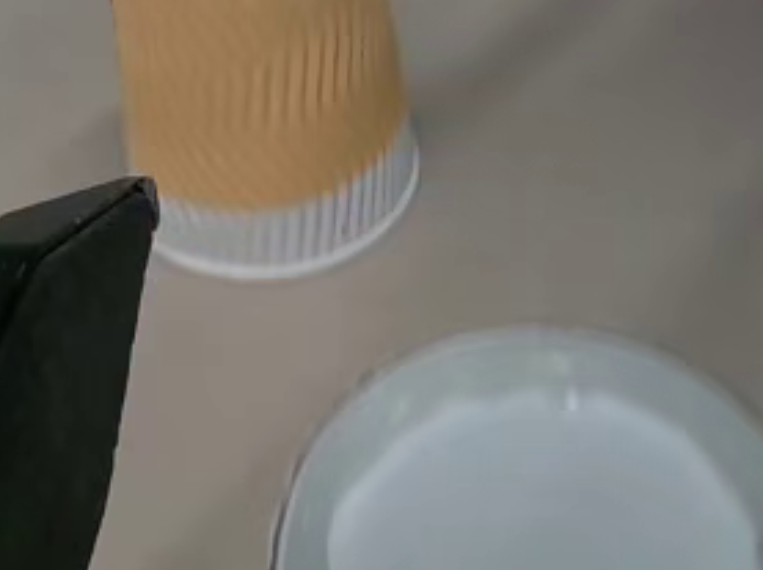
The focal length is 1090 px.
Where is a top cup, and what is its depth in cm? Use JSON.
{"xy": [265, 103], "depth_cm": 21.7}
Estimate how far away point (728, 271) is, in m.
0.24
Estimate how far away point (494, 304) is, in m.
0.23
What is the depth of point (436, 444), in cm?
11.3
